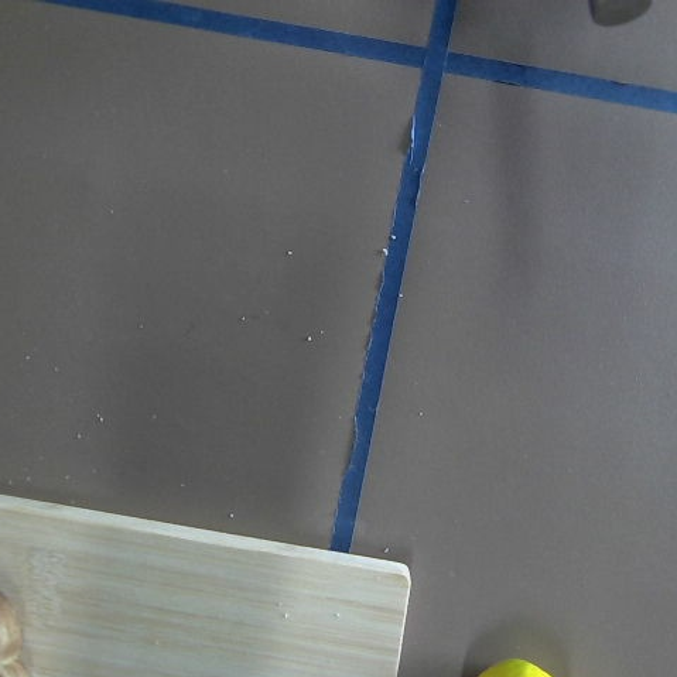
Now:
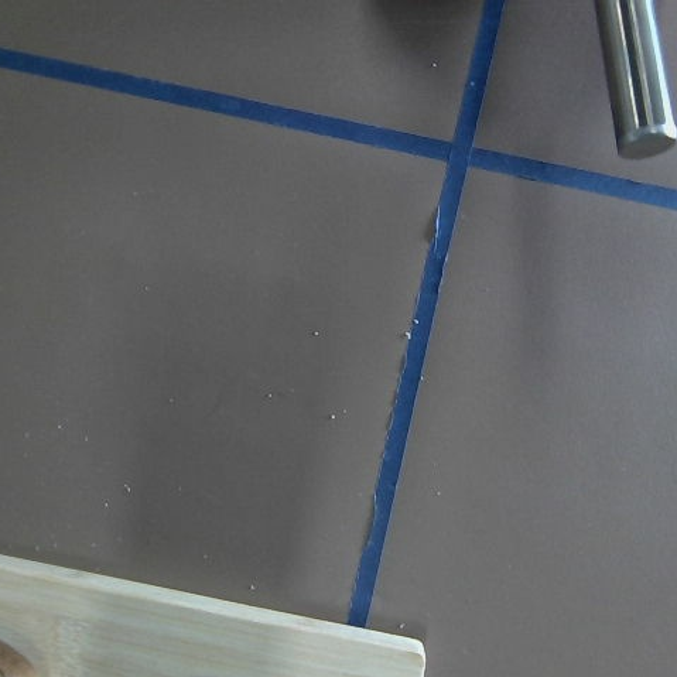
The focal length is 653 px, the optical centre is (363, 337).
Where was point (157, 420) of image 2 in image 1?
[128, 347]
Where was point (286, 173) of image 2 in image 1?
[253, 85]
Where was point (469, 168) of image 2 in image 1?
[445, 74]
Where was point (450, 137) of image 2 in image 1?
[424, 42]
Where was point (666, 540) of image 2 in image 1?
[658, 456]
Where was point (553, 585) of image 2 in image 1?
[541, 506]
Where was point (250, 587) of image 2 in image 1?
[230, 515]
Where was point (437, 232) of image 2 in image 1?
[413, 143]
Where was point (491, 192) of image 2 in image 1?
[468, 99]
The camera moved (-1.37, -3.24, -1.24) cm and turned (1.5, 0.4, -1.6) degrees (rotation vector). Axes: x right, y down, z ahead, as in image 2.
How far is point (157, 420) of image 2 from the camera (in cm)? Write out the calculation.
Match in image 1: (128, 347)
Lens distortion: small
With the camera's turn undone = (128, 347) rotated by (-1.5, -0.4, 1.6) degrees = (122, 358)
Parallax in y = 358 - 420 = -62 px
Pixels from centre = 358 - 337 = 21 px
Depth = (focal length * move down - pixels from centre * move ahead) / parallax = (653 * (-3.24) - 21 * (-1.24)) / (-62) = (-2115.72 - (-26.04)) / (-62) = -2089.68 / (-62) = 33.7 cm
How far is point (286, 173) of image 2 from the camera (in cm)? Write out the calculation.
Match in image 1: (253, 85)
Lens distortion: small
With the camera's turn undone = (253, 85) rotated by (-1.5, -0.4, 1.6) degrees = (256, 101)
Parallax in y = 101 - 173 = -72 px
Pixels from centre = 101 - 337 = -236 px
Depth = (focal length * move down - pixels from centre * move ahead) / parallax = (653 * (-3.24) - (-236) * (-1.24)) / (-72) = (-2115.72 - 292.64) / (-72) = -2408.36 / (-72) = 33.4 cm
